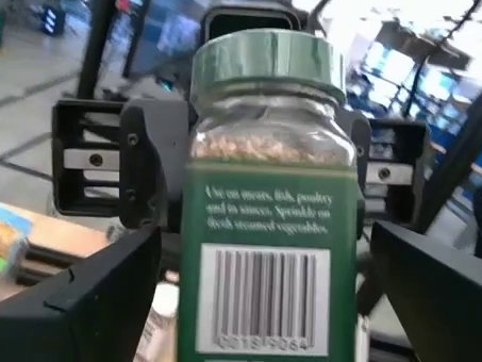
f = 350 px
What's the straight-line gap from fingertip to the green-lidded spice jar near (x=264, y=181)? I estimate 3.3 centimetres.
